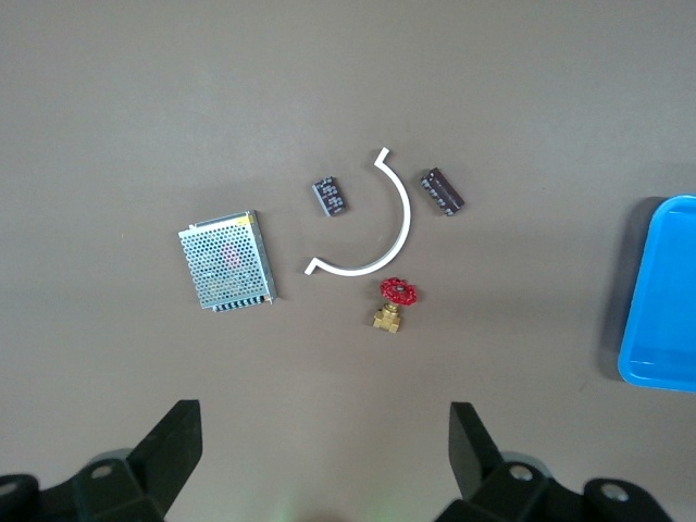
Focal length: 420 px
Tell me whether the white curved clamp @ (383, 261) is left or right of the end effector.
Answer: Right.
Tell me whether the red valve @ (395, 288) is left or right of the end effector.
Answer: Right.
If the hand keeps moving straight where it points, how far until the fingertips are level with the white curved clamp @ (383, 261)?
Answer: 41.0 centimetres.
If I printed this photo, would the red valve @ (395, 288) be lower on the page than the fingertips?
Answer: No.
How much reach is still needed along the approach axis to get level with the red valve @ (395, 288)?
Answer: 40.5 centimetres.
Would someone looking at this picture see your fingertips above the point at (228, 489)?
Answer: Yes.
